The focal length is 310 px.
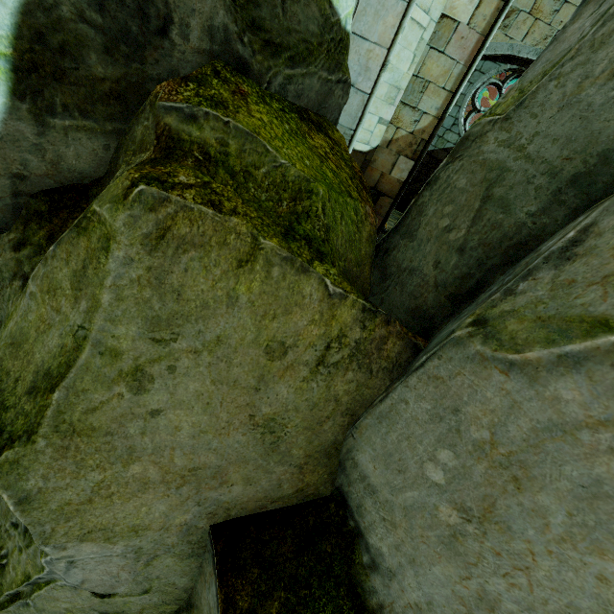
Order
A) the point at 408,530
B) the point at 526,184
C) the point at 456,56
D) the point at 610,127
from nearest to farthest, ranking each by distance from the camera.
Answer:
the point at 408,530 < the point at 610,127 < the point at 526,184 < the point at 456,56

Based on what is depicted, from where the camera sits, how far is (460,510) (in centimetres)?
117

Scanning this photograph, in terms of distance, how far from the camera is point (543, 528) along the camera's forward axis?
0.98 m

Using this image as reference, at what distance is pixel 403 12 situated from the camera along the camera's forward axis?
4246 mm

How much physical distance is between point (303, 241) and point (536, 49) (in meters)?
15.4

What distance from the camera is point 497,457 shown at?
1.07 meters

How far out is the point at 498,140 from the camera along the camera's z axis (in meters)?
1.89

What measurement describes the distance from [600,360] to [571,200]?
1.12 m

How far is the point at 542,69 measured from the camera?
1.80 meters

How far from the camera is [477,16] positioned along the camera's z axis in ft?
16.4

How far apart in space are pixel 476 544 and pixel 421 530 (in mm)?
219

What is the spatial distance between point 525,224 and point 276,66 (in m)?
1.87

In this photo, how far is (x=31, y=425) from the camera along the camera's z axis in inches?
53.9

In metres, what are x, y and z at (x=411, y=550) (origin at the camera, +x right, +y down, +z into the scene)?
(0.45, 1.06, 1.34)

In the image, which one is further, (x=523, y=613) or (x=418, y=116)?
(x=418, y=116)

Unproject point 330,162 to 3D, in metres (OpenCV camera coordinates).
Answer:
(0.17, -1.02, 2.17)

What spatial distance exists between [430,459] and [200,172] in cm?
169

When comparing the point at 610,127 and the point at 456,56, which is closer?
the point at 610,127

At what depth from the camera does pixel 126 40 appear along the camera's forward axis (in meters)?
1.69

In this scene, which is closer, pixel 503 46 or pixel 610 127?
pixel 610 127

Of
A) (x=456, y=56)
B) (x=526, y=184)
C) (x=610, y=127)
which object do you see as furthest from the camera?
(x=456, y=56)

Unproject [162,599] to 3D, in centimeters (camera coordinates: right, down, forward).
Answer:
(-89, 180, 189)

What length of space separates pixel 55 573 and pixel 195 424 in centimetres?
126
